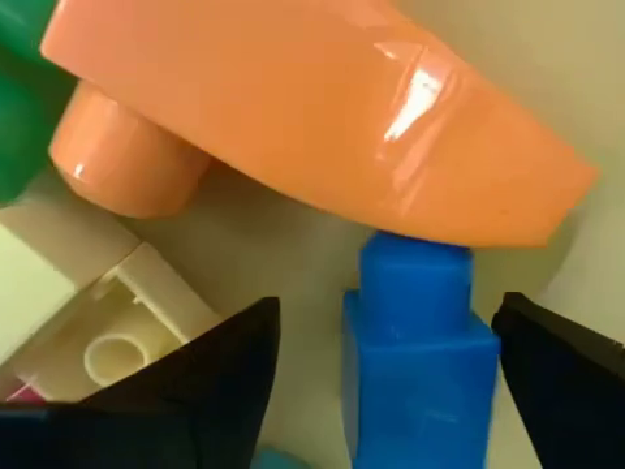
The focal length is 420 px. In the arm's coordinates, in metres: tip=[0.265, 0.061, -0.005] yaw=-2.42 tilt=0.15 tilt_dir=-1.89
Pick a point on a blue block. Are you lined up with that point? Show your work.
Blue block: pixel (422, 352)
Spot straight below the gripper: (387, 312)
Offset right in the picture ≈ 0.002 m
Offset up in the picture ≈ 0.002 m
Picture right, in the arm's axes = (cos(yaw), sin(yaw)) = (cos(-2.42), sin(-2.42)) = (-0.751, -0.661)
Picture up, in the arm's axes = (-sin(yaw), cos(yaw)) = (0.661, -0.751)
Move = offset right × picture right + offset up × picture up = 0.002 × (-0.751, -0.661) + 0.002 × (0.661, -0.751) = (0.000, -0.003) m
New position = tip + move = (0.265, 0.061) + (0.000, -0.003) = (0.265, 0.058) m
Length of the move = √(0.000² + (-0.003)²) = 0.003 m
Lined up (within 0.02 m)? 0.003 < 0.02, so yes
